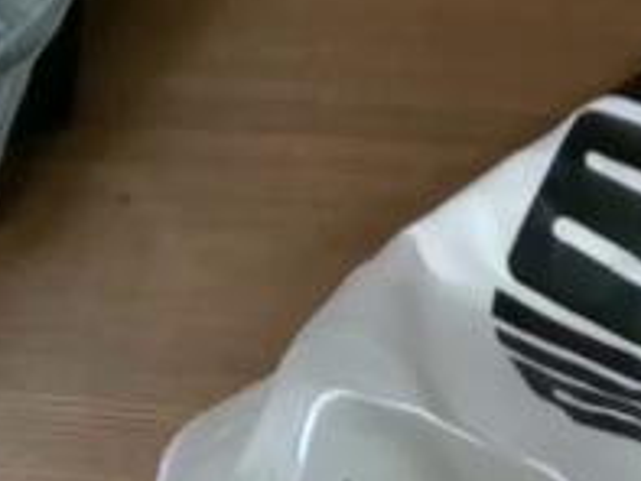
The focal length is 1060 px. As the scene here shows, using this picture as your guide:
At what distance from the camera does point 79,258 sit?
372mm

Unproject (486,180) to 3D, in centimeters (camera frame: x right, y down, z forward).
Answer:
(5.8, -2.1, 35.9)

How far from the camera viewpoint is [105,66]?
1.281 feet

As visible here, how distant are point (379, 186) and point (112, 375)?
11.1 centimetres

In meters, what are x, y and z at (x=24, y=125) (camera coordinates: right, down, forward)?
(-0.099, -0.040, 0.377)

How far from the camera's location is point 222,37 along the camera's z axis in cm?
39.5

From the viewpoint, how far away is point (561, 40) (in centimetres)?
40.1

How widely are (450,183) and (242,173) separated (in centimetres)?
7.5

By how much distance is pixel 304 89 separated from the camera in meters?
0.391

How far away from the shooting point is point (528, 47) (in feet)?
1.312

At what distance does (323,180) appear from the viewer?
38.3cm

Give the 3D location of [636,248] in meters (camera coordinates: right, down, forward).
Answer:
(0.108, 0.003, 0.349)

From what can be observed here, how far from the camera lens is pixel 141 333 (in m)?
0.367

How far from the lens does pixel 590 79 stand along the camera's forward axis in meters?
0.398
